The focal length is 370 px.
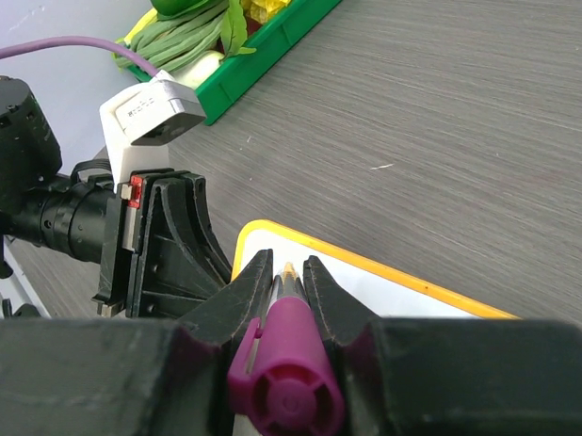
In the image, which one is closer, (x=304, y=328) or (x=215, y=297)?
(x=304, y=328)

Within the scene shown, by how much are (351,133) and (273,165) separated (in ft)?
0.33

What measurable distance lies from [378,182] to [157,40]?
0.36 meters

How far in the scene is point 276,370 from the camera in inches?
2.37

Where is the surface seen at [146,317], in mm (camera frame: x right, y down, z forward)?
(-97, 67, 246)

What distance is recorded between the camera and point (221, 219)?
0.44 m

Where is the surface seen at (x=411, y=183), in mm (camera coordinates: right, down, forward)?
(123, -36, 377)

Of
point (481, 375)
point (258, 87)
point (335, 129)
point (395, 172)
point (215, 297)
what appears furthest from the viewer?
point (258, 87)

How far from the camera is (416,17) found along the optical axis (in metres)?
0.49

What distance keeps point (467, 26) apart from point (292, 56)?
0.23 meters

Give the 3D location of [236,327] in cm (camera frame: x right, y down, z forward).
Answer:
(-1.1, 2.3, 7.6)

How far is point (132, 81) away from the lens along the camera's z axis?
633mm

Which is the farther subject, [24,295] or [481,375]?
[24,295]

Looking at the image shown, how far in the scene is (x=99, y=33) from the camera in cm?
57.4

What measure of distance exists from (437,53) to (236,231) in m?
0.33

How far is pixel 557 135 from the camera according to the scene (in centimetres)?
34.6

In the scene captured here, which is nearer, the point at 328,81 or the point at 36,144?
the point at 36,144

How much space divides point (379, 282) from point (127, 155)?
0.17 metres

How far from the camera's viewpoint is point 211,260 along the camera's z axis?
0.870ft

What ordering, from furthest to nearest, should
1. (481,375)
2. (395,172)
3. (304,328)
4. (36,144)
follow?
(395,172), (36,144), (304,328), (481,375)

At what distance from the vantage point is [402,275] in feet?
0.63

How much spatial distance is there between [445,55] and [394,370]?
0.49m

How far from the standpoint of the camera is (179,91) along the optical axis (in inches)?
9.04
